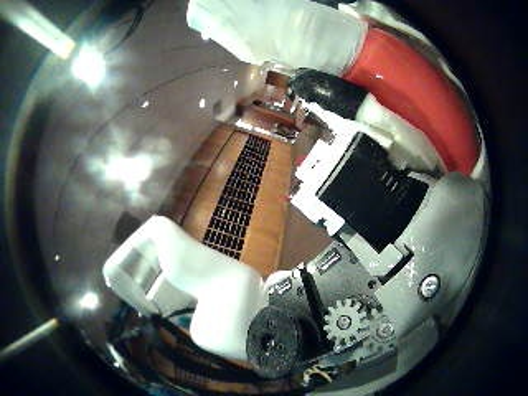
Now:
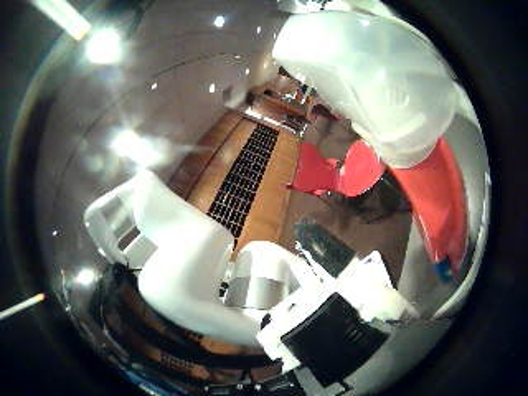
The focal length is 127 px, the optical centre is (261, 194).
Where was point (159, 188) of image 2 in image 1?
[184, 242]
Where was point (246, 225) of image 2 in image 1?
[247, 238]
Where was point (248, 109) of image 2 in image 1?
[238, 121]
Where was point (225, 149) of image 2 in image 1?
[219, 163]
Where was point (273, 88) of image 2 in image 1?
[261, 98]
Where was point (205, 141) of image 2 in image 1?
[199, 156]
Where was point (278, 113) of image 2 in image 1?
[268, 122]
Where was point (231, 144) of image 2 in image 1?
[225, 157]
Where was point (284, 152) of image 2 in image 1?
[278, 161]
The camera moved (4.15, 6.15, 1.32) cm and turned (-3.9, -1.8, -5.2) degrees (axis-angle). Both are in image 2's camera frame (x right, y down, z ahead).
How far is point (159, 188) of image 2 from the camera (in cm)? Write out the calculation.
In image 1: (184, 242)
Lens distortion: too large to triangulate
Depth ~ 16.7 cm
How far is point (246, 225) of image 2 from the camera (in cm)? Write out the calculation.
In image 1: (247, 238)
Lens distortion: small
Corrected for the turn = (247, 238) rotated by (3.9, 1.8, 5.2) degrees = (248, 227)
Shift in x = 248 - 246 = 2 px, too small to triangulate
Depth ~ 279.4 cm
